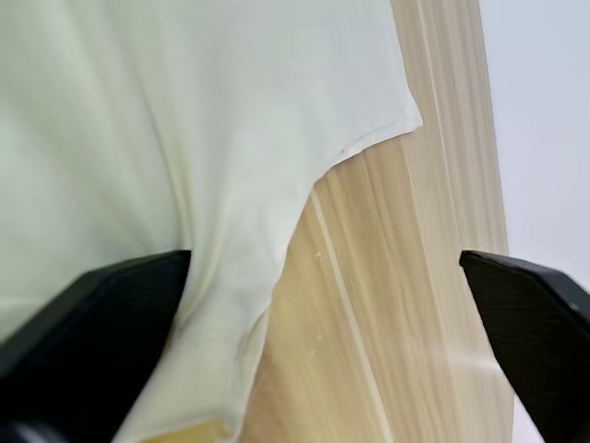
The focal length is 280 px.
If you stretched a string from the spot at pixel (350, 266) straight to the spot at pixel (232, 161), how long would it be?
a) 5 centimeters
b) 22 centimeters
c) 11 centimeters
c)
I'd like to know how much farther the spot at pixel (341, 239) is than the spot at pixel (7, 236) from where the camera is.
a) 8 centimeters
b) 18 centimeters
a)
Distance of the spot at pixel (232, 161) from the lens?
a) 6 centimeters
b) 10 centimeters
b)
